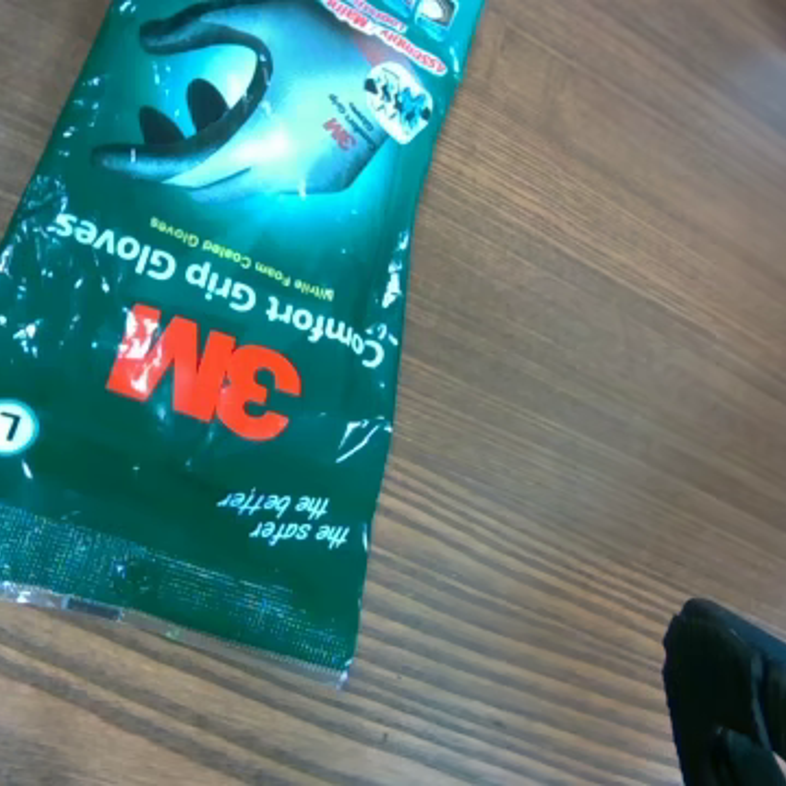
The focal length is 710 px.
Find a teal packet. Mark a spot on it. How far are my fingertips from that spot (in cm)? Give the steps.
Where the fingertips would meet: pixel (290, 645), depth ≈ 9.5 cm
Teal packet: pixel (149, 448), depth ≈ 20.9 cm
Forward = object depth - fingertip depth = 20.9 - 9.5 = 11.4 cm
Right of the fingertips ≈ -4.3 cm
Down from the fingertips ≈ -1.8 cm
Distance = sqrt(forward^2 + right^2 + down^2) = sqrt(11.4^2 + (-4.3)^2 + (-1.8)^2) = 12.3 cm
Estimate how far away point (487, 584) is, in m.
0.260
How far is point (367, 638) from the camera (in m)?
0.237
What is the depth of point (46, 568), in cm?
19.8
